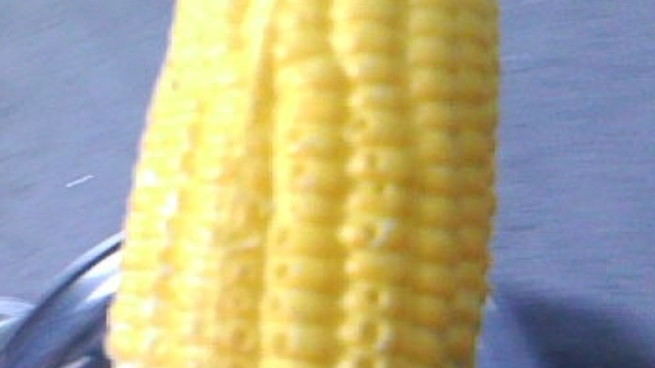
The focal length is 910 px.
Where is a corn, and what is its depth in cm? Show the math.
Location: (295, 312)
Edges: (125, 241), (480, 300)
Apparent size = √((480 − 125)² + (300 − 241)²) = 360 px
Actual size ≈ 3.9 cm
Distance from the camera = focal length × actual size / apparent size = 910 × 3.9 / 360 = 9.9 cm
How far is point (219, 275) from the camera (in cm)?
9.3
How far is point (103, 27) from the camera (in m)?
0.793
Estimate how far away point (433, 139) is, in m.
0.095
